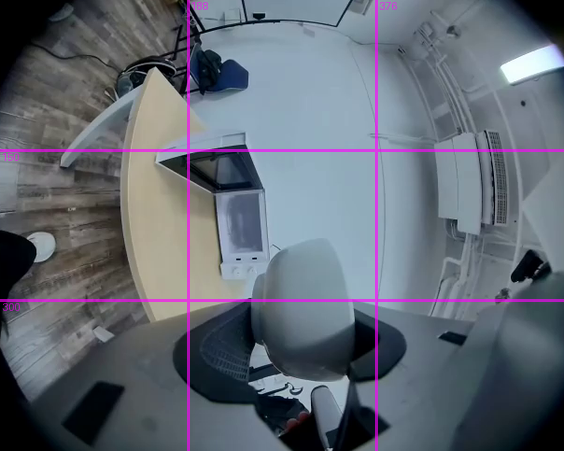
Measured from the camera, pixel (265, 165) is 112.7 cm away.
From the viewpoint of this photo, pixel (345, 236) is 121.4 cm away.
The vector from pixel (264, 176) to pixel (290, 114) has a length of 63.4 cm.
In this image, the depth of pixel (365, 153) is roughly 113.2 cm.
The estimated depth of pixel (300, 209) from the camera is 117.4 cm.
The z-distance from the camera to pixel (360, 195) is 117.6 cm.
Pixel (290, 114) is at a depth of 107.8 cm.
